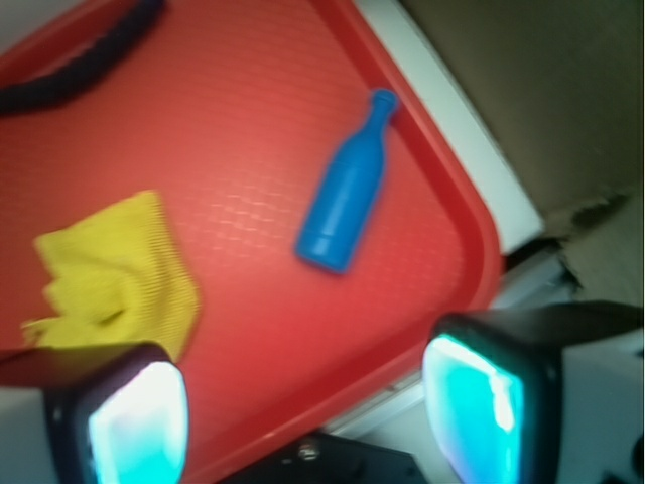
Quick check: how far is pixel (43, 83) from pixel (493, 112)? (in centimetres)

Approx. 28.4cm.

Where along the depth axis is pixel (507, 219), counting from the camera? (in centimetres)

Approx. 20.3cm.

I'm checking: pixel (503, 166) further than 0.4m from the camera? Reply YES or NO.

NO.

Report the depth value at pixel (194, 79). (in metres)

Approx. 0.208m.

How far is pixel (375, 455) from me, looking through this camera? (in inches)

Approx. 6.9in.

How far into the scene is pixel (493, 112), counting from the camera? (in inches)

Approx. 7.7in.

